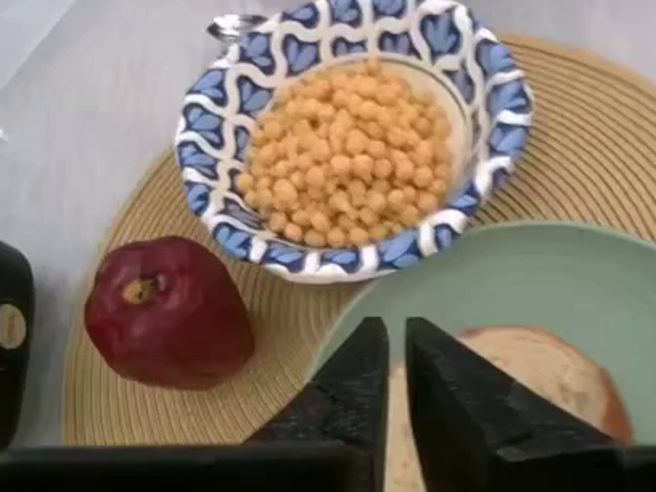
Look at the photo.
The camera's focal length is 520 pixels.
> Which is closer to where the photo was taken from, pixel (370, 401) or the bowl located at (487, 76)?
Pixel (370, 401) is closer.
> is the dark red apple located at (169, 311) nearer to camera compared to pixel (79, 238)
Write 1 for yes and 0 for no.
1
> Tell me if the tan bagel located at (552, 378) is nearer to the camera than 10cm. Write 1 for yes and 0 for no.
0
